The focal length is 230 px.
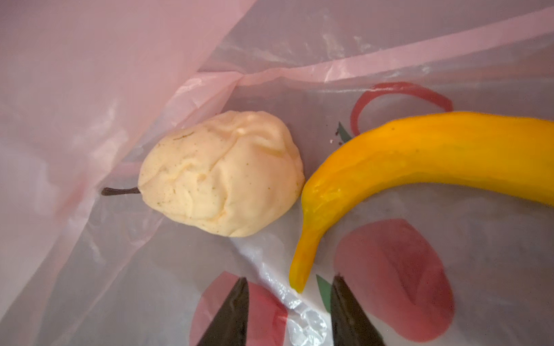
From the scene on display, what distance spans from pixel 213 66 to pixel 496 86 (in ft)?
0.598

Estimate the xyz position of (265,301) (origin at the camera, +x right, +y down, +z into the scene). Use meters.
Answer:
(-0.007, 0.075, 0.147)

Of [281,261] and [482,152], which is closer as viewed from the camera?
[482,152]

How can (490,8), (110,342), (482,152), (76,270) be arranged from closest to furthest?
1. (482,152)
2. (490,8)
3. (110,342)
4. (76,270)

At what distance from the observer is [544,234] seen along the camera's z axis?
0.094m

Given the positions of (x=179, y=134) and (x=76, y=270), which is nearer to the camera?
(x=179, y=134)

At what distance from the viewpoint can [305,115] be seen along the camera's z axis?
147mm

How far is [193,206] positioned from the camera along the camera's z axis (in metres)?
0.112

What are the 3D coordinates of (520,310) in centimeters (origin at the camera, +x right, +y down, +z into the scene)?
(10.4, 5.5, 9.6)

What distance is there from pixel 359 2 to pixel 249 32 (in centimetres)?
8.1

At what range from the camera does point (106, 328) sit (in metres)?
0.209

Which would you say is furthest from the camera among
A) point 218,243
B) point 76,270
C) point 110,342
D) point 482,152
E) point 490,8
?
point 76,270

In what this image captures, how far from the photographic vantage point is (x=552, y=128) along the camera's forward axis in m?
0.075

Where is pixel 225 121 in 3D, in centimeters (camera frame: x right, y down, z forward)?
(-2.7, -2.6, 12.2)

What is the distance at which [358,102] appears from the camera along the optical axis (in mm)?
133

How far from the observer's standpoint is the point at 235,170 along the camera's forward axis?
0.108m

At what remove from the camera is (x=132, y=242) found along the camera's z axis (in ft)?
0.676

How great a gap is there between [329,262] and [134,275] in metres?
0.167

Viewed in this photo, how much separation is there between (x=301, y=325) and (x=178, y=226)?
0.367 feet

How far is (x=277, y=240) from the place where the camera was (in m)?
0.148

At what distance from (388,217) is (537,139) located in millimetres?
64

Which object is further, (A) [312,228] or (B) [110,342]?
(B) [110,342]
